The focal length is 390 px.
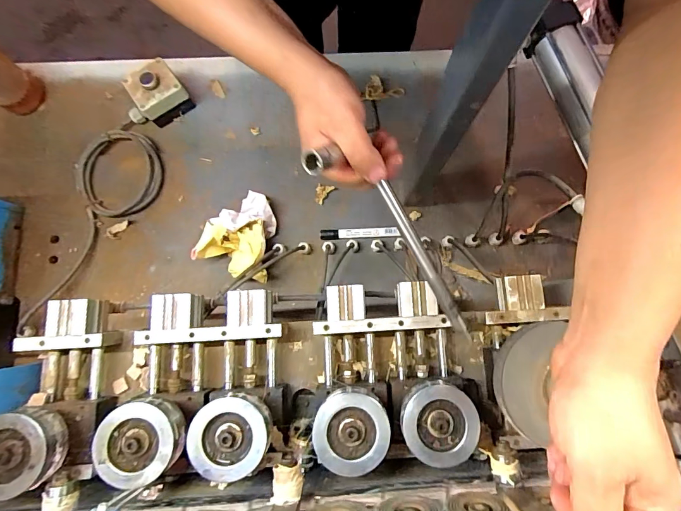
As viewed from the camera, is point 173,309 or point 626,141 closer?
point 626,141

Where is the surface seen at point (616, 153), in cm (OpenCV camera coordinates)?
(18.2, -6.7, 24.1)

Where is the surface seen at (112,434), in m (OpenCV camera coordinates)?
(-0.210, 0.165, 0.383)

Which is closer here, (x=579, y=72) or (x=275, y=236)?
(x=579, y=72)

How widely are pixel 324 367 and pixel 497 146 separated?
1.474 feet

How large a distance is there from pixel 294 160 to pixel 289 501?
486mm

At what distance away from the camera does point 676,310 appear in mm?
222

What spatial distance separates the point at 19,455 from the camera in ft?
1.278

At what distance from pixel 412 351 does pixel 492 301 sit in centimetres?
23.5

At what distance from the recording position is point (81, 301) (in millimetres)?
461

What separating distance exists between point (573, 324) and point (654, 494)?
9.8 centimetres

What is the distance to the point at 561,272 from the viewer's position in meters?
0.613

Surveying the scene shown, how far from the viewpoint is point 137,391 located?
0.486 meters

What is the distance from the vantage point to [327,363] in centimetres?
46.3

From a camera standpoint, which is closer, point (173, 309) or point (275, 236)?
point (173, 309)

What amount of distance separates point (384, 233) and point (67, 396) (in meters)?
0.457

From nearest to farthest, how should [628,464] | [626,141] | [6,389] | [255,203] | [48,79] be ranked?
[628,464], [626,141], [6,389], [255,203], [48,79]

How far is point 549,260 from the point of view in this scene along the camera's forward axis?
618mm

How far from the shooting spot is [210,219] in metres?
0.633

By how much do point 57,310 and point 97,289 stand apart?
18.0 cm

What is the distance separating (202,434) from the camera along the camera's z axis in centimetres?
38.2

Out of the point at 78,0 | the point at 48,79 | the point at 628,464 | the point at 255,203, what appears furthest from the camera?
the point at 78,0

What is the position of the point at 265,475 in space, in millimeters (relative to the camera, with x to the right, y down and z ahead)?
(-76, 225, 418)
